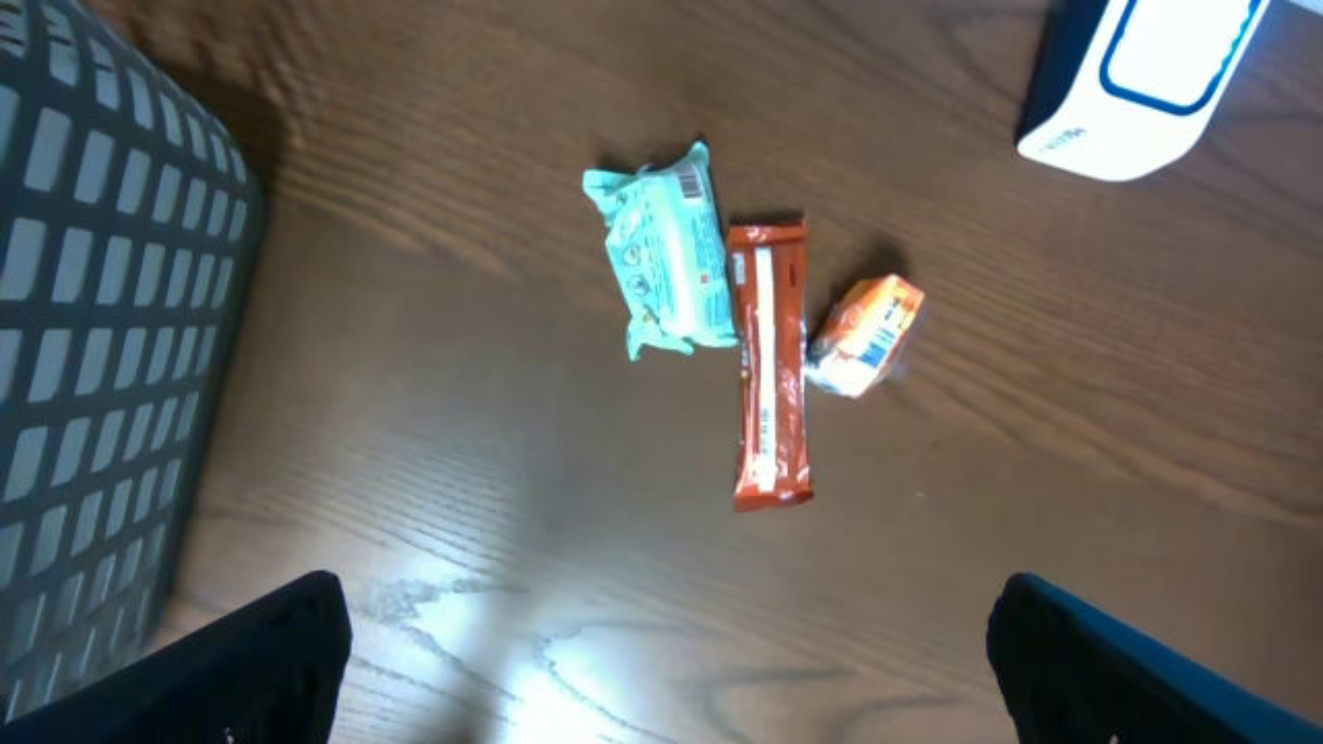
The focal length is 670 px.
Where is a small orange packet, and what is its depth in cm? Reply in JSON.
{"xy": [765, 246], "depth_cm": 41.2}
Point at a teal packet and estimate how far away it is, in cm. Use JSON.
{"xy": [654, 203], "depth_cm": 38.5}
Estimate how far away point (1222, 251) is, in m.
0.468
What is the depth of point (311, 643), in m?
0.087
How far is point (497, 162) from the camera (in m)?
0.412
